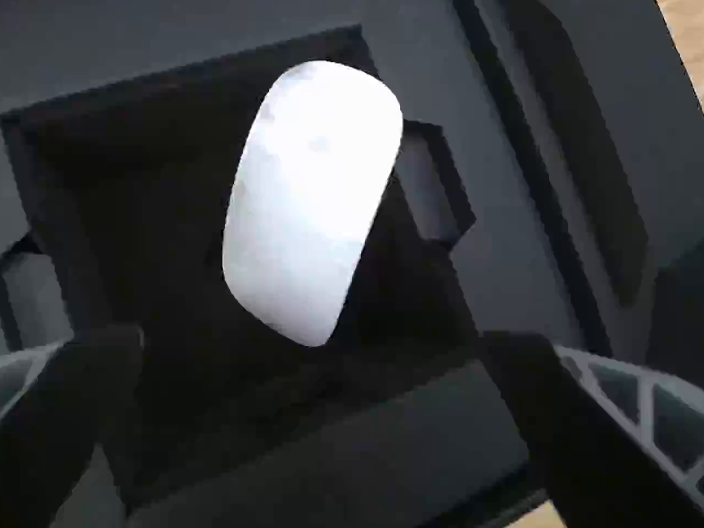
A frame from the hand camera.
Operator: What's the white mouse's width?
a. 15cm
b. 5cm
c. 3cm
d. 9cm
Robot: b
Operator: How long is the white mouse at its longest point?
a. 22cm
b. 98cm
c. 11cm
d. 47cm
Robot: c
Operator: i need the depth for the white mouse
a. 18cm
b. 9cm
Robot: a
